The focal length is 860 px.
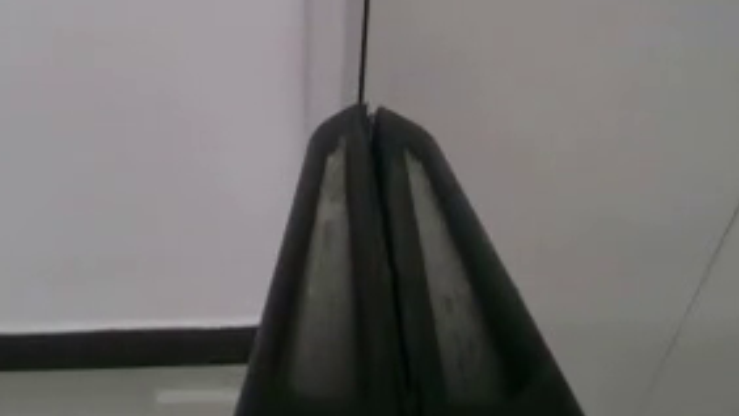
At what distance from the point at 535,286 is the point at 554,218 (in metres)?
0.072

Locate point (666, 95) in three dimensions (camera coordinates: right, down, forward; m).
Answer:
(0.179, -0.070, 0.536)

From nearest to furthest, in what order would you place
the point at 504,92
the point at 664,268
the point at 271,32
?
the point at 504,92 < the point at 664,268 < the point at 271,32

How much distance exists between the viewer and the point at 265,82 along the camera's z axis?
84.1 cm

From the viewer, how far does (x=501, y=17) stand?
0.476 metres

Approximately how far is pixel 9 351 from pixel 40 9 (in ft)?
1.622

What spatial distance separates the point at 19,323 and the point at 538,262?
702 millimetres

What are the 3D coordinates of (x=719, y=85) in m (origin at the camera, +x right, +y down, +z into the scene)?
(0.211, -0.076, 0.536)

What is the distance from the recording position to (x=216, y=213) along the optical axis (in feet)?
3.128

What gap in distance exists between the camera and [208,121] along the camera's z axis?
0.865 metres

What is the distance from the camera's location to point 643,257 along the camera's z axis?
0.642 m

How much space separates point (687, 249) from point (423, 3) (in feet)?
1.006

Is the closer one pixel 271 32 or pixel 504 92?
pixel 504 92

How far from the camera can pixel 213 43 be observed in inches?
31.69

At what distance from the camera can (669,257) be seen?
2.117ft

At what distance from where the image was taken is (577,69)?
1.674 feet

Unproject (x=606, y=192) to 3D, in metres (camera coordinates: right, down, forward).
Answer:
(0.156, -0.011, 0.587)

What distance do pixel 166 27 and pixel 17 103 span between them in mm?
178

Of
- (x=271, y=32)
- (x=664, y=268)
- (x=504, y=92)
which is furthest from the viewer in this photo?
(x=271, y=32)

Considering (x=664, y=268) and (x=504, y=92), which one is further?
(x=664, y=268)

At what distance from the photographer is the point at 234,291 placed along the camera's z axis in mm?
1048

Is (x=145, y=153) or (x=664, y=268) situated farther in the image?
(x=145, y=153)

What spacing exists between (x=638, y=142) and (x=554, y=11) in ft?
0.412
